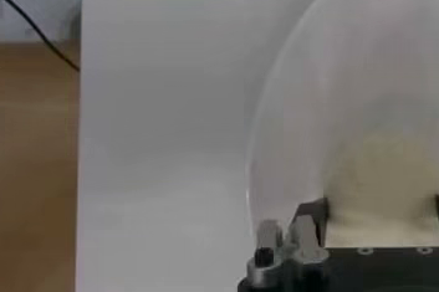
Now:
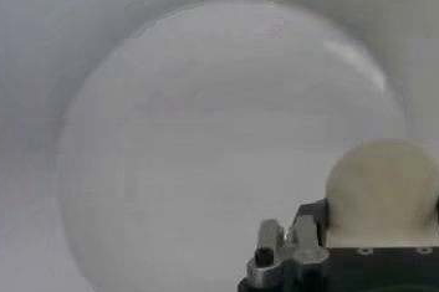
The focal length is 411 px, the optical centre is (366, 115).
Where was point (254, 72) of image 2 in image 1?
out of view
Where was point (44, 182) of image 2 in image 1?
[229, 164]
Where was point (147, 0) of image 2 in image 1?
out of view
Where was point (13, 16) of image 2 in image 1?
out of view
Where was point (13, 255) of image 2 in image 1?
[188, 257]
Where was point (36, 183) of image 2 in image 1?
[220, 164]
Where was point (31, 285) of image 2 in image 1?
out of view
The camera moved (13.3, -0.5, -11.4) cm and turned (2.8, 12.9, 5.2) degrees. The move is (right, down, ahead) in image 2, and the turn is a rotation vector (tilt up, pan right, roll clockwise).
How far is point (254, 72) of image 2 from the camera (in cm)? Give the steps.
Same point in image 1: out of view, so can't triangulate
Estimated depth ≈ 38.8 cm
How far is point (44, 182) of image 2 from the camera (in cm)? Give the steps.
Same point in image 1: (229, 164)
Lens distortion: too large to triangulate
Estimated depth ≈ 32.5 cm
